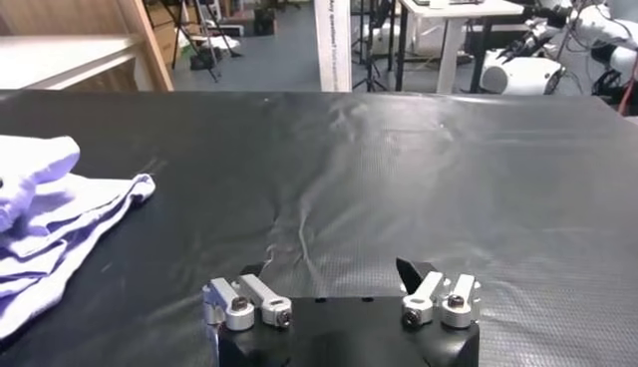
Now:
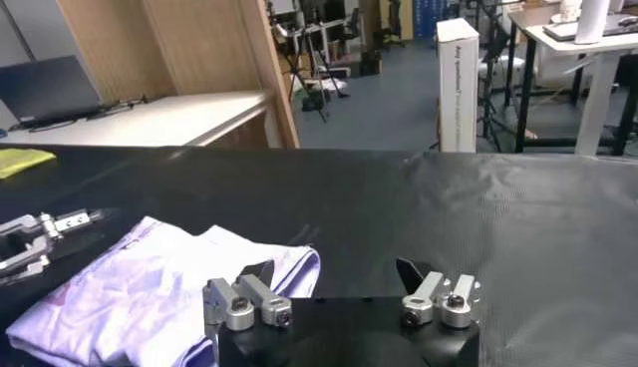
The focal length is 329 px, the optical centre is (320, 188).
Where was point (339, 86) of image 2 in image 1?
[231, 45]
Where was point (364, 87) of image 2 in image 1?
[258, 47]
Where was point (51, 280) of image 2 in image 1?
out of view
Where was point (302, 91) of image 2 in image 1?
[190, 48]
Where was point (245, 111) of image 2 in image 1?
[106, 56]
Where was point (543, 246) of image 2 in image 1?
[367, 162]
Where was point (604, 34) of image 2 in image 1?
[450, 2]
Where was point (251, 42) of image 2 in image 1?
out of view
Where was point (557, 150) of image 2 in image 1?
hidden
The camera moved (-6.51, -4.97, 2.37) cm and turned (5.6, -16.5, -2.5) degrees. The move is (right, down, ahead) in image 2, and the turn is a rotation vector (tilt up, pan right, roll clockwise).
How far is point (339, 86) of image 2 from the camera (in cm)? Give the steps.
Same point in image 1: (231, 45)
Lens distortion: small
Corrected for the turn = (231, 45) rotated by (-5.6, 16.5, 2.5) degrees = (334, 84)
Parallax in x = 334 - 339 = -5 px, too small to triangulate
Depth by eye ~ 454.6 cm
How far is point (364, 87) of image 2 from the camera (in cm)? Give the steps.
Same point in image 1: (258, 47)
Lens distortion: small
Corrected for the turn = (258, 47) rotated by (-5.6, 16.5, 2.5) degrees = (359, 85)
Parallax in x = 359 - 364 = -5 px, too small to triangulate
Depth by eye ~ 432.8 cm
